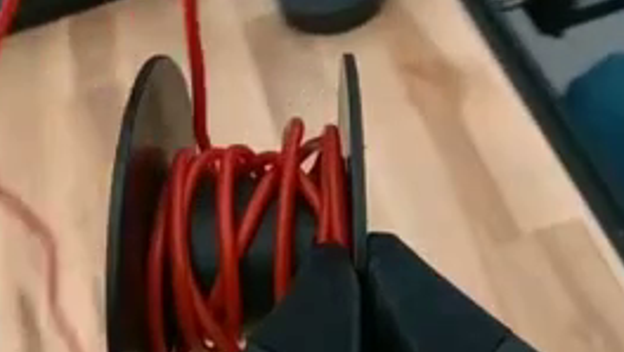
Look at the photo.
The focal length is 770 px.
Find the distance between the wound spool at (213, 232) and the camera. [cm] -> About 12.3 cm from the camera.
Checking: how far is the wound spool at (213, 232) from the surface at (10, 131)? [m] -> My estimate is 0.431 m.
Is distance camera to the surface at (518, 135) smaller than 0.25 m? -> no
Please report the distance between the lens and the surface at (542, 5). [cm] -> 67.4 cm, roughly.
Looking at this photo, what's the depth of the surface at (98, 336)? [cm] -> Roughly 40.3 cm from the viewpoint.
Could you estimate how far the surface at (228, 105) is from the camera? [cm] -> I'd say 48.4 cm.
